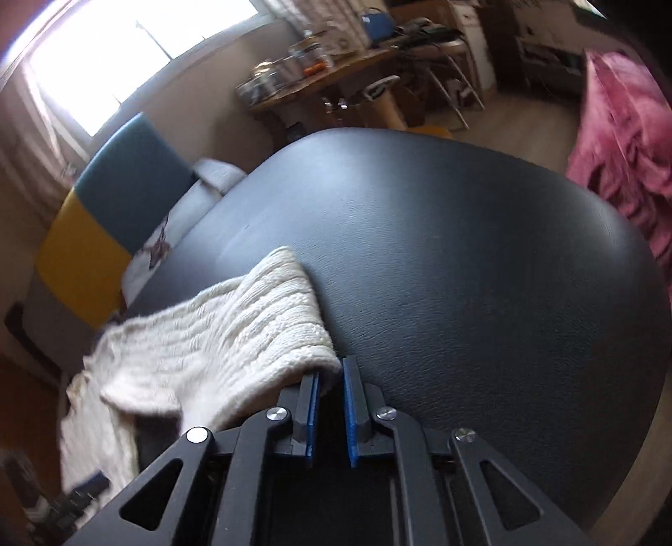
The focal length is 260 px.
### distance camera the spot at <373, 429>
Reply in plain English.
The spot at <373, 429> lies at roughly 7.5 cm from the camera.

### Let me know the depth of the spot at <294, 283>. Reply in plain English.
The depth at the spot at <294, 283> is 15.9 cm.

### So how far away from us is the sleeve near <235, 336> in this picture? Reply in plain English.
The range from the camera to the sleeve near <235, 336> is 15.3 cm.

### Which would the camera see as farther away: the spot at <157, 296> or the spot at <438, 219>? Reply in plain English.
Out of the spot at <157, 296> and the spot at <438, 219>, the one further from the camera is the spot at <157, 296>.

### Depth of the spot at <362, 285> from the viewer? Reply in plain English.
From the lens, the spot at <362, 285> is about 15.9 cm away.

